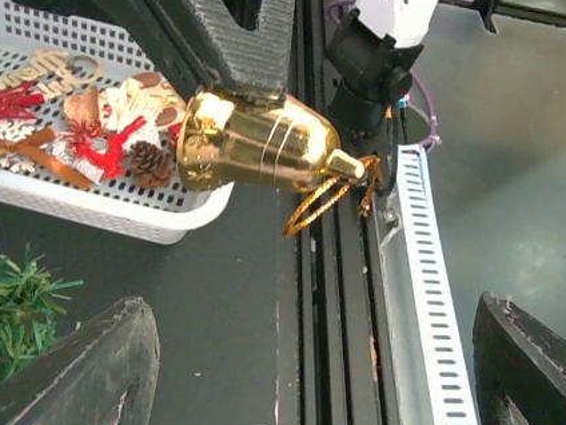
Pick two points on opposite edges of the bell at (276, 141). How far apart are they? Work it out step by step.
Physical size ≈ 3.4 cm
Endpoints: (178, 140), (339, 142)
Size in pixels = √((339 - 178)² + (142 - 140)²) = 161 px
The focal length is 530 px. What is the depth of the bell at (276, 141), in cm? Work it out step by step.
Distance = focal length · physical size / size in pixels = 530 · 3.4 / 161 = 11.2 cm
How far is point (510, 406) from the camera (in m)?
0.085
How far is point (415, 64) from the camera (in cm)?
73.6
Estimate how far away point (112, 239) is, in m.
0.472
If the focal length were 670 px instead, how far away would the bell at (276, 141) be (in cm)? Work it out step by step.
Distance = focal length · physical size / size in pixels = 670 · 3.4 / 161 = 14.1 cm
